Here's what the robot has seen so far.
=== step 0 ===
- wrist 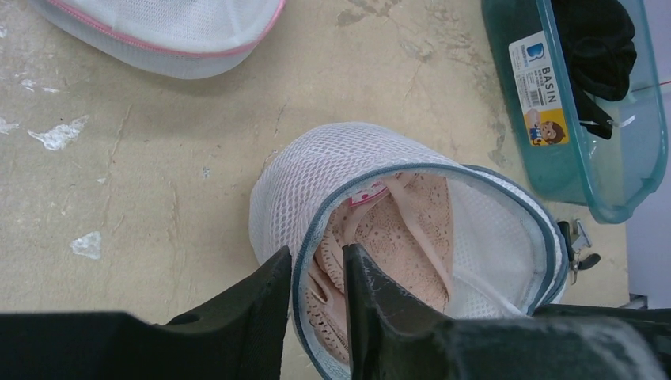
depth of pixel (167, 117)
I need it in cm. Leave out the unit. 23.7
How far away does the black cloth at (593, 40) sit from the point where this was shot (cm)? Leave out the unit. 42.5
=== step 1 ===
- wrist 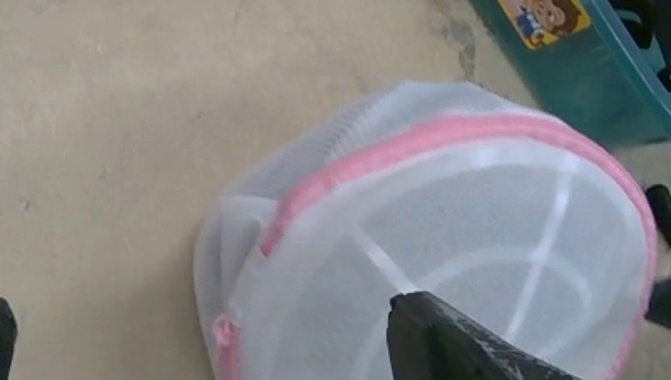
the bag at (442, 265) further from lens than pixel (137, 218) no
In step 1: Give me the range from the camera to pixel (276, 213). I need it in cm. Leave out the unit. 22.0
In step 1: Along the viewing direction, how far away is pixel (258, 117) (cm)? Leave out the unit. 35.3
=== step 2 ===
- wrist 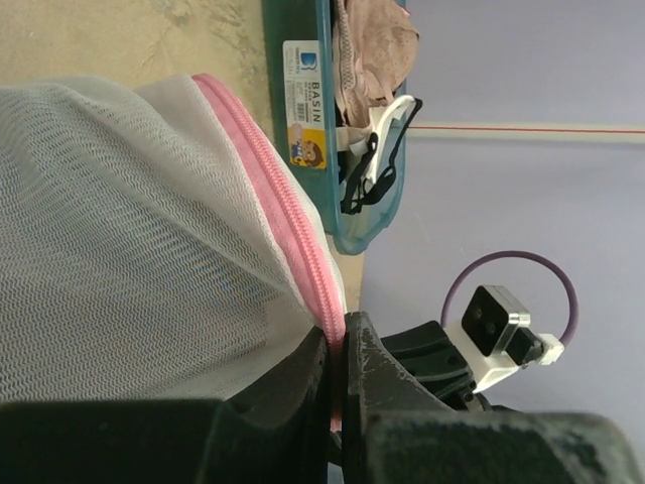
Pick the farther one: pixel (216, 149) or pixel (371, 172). pixel (371, 172)
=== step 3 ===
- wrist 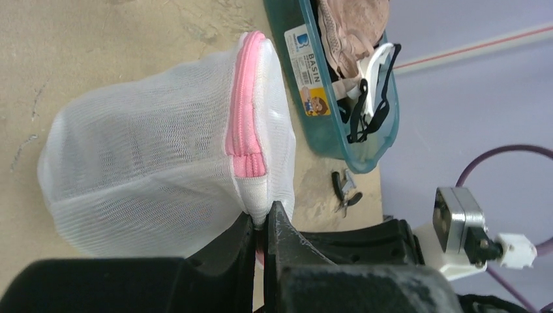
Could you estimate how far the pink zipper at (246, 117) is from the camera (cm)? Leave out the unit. 12.0
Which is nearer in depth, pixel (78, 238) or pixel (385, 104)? pixel (78, 238)
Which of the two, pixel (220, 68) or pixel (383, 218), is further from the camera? pixel (383, 218)
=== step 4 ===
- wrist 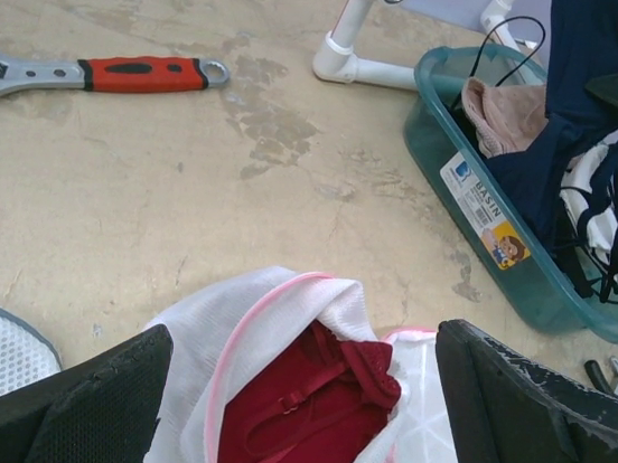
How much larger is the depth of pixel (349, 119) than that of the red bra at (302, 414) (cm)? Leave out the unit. 23.7
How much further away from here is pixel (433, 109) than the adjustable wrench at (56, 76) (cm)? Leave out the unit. 6.8
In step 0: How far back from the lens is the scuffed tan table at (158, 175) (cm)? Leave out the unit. 23.3
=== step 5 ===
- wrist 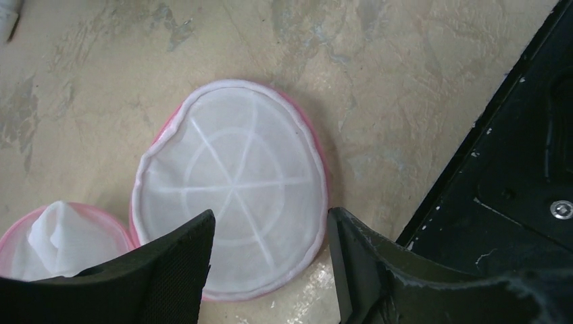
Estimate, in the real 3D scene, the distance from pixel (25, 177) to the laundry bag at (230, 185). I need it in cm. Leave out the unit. 28.5
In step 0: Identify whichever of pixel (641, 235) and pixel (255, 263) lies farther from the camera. pixel (641, 235)
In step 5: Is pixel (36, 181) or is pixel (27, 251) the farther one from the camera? pixel (36, 181)
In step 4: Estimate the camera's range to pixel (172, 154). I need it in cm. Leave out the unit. 42.6
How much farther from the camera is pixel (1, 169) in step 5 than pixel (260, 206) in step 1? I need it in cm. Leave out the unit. 11.9
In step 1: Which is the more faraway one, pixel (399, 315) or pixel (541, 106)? pixel (541, 106)
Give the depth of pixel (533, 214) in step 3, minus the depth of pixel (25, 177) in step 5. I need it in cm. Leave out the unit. 20.3
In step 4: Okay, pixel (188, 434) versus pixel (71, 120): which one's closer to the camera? pixel (188, 434)
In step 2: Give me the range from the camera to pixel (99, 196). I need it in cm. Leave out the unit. 14.8
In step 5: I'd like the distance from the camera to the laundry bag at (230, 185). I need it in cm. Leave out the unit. 22.4
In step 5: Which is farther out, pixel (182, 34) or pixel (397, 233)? pixel (182, 34)
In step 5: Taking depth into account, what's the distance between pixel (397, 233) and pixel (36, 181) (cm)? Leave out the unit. 38.4
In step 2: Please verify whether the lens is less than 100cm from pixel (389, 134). yes
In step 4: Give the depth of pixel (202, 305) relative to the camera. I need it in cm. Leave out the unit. 31.3
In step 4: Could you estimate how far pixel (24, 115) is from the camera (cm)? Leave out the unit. 39.0
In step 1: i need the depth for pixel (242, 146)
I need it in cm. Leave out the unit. 34.3
